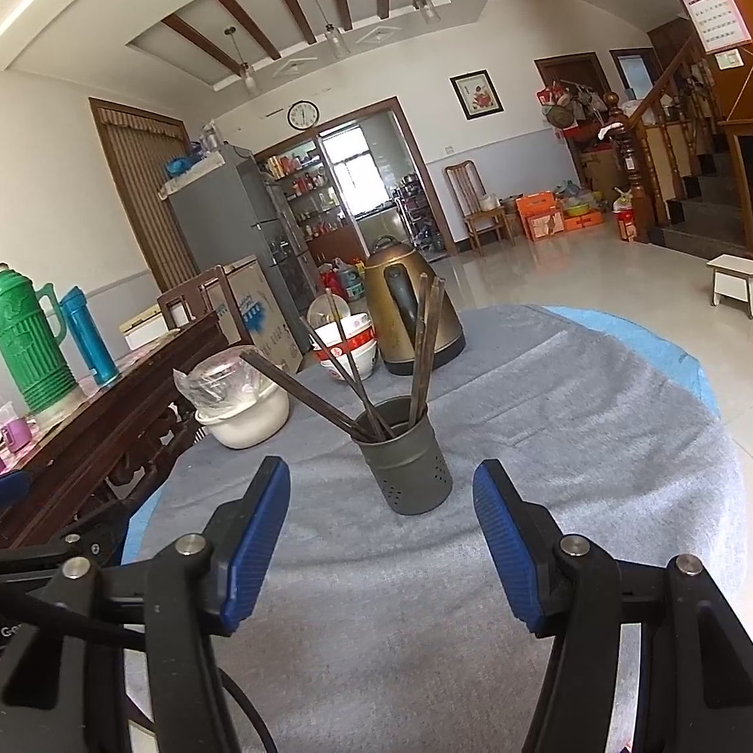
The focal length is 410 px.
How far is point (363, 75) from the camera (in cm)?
391.8
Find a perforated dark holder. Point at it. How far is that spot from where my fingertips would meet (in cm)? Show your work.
Where the fingertips would meet: at (380, 470), depth ≈ 12.9 cm
Perforated dark holder: at (412, 475), depth ≈ 37.9 cm
Ahead = object depth - fingertip depth = 37.9 - 12.9 = 25.0 cm
Right of the fingertips ≈ 3.3 cm
Down from the fingertips ≈ 7.6 cm
Total distance = √(ahead² + right² + down²) = √(25.0² + 3.3² + 7.6²) = 26.3 cm
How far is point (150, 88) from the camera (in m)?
2.56
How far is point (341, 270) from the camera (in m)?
4.38
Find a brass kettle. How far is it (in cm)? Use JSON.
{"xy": [394, 268], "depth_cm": 63.0}
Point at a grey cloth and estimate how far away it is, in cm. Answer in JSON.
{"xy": [382, 634], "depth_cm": 27.8}
